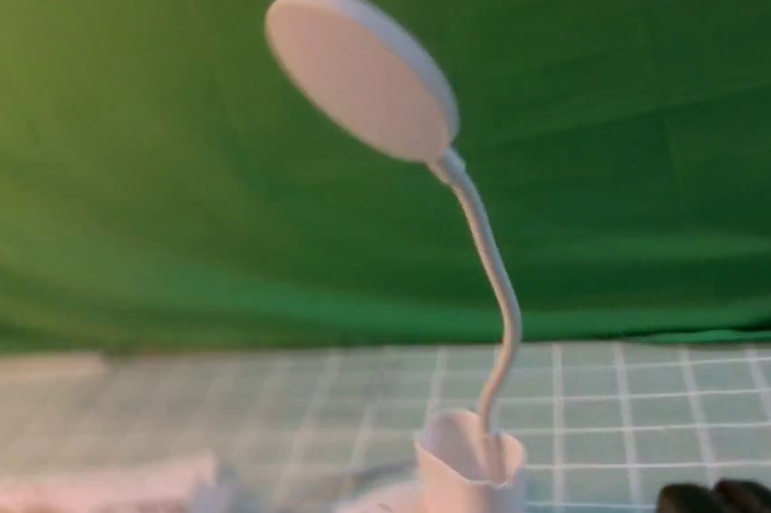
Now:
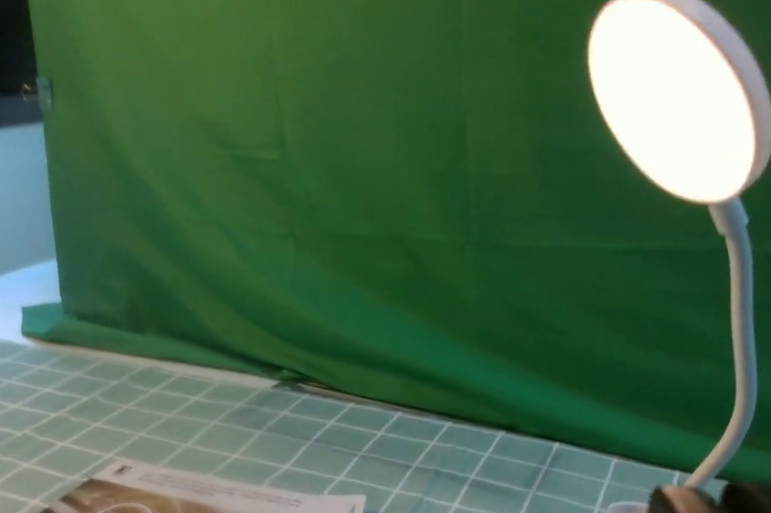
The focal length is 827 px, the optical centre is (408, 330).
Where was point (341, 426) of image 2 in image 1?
[175, 386]
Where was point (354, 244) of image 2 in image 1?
[140, 202]
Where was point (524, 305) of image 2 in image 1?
[323, 226]
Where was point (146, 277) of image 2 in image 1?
out of view
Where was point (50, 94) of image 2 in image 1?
out of view
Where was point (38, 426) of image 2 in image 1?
out of view
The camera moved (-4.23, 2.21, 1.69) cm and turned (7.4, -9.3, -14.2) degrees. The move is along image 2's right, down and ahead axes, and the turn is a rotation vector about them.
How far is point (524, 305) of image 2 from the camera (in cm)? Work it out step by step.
In image 1: (323, 226)
Lens distortion: small
Corrected for the turn = (323, 226) rotated by (-7.4, 9.3, 14.2) degrees = (471, 332)
Disparity in x = 471 - 524 = -53 px
Pixels from centre = 471 - 408 = 63 px
Depth = (focal length × move right - pixels from centre × move ahead) / disparity = (827 × (-4.23) - 63 × 1.69) / (-53) = (-3498.21 - 106.47) / (-53) = -3604.68 / (-53) = 68.0 cm
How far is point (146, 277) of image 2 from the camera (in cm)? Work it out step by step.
In image 1: out of view, so can't triangulate
Depth by eye ≈ 87.1 cm
